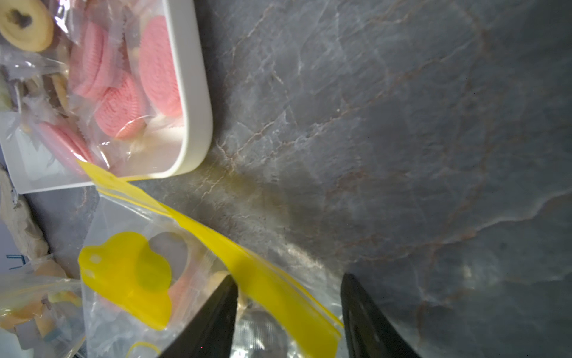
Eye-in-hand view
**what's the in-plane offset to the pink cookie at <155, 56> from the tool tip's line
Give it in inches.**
2.9 inches to the left; 3.6 inches up

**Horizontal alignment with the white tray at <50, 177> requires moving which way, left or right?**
left

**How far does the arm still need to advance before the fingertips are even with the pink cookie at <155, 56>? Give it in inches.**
around 2.5 inches

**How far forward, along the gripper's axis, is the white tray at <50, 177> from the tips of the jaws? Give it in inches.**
around 6.9 inches

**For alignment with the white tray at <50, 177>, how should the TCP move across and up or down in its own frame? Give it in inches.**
12.7 inches to the left; 1.4 inches down

